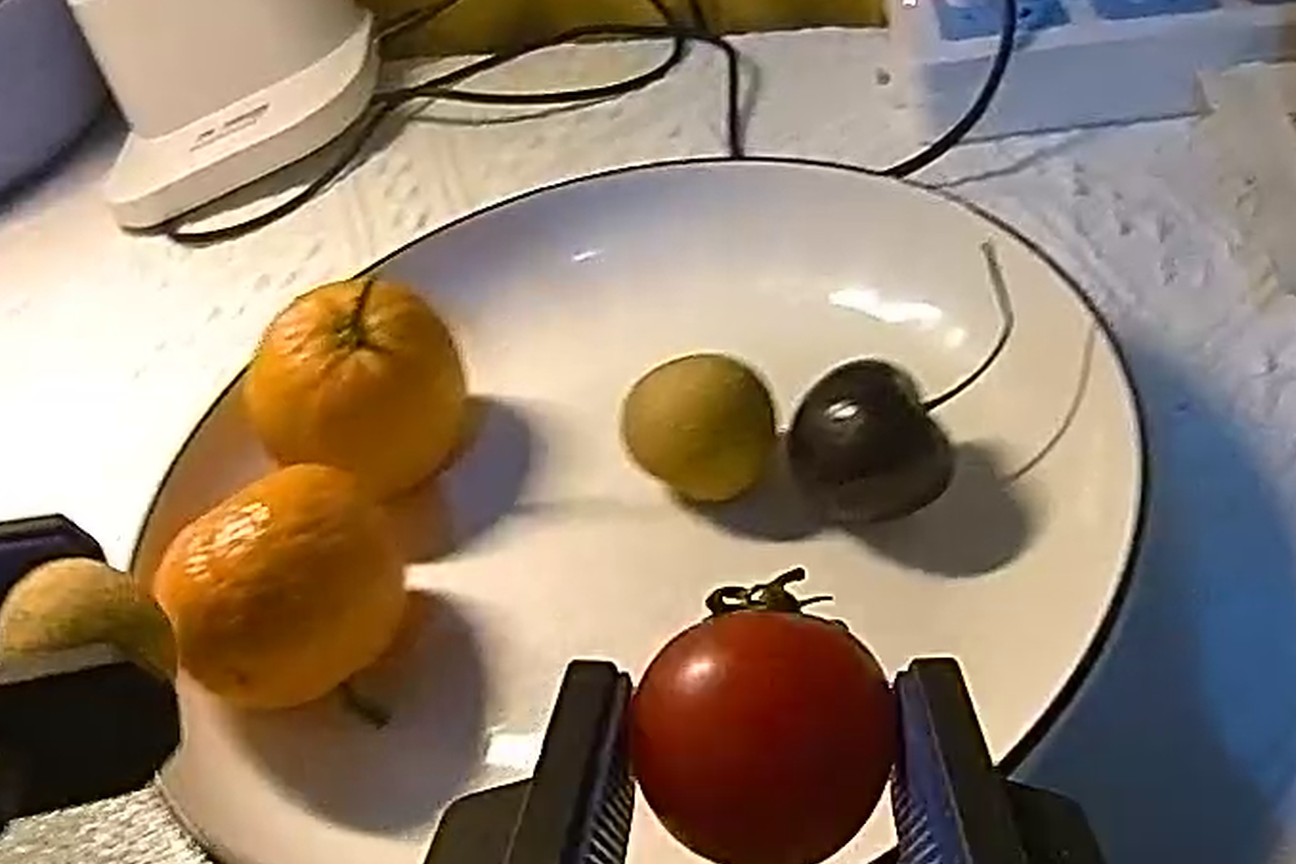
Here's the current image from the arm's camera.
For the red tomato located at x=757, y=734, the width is 0.03 meters.
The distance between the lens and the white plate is 0.21 meters.
